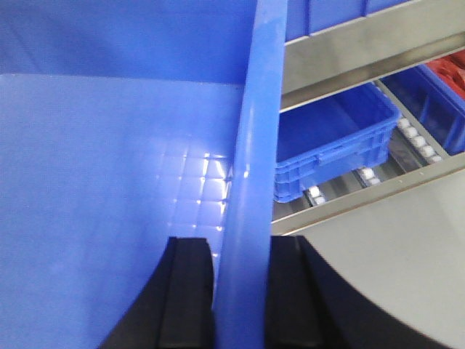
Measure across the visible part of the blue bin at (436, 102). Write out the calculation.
Actual size ≈ 10.8 cm
Edge pixels: (418, 119), (451, 89)
Size in pixels = √((451 − 418)² + (119 − 89)²) = 45 px
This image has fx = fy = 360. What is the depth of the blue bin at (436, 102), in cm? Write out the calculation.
Depth = focal length × actual size ÷ size in pixels = 360 × 10.8 ÷ 45 = 86.4 cm
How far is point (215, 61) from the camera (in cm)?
33.1
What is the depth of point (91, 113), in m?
0.347
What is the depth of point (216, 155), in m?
0.319
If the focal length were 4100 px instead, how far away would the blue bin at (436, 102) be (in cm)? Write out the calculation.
Depth = focal length × actual size ÷ size in pixels = 4100 × 10.8 ÷ 45 = 984.0 cm
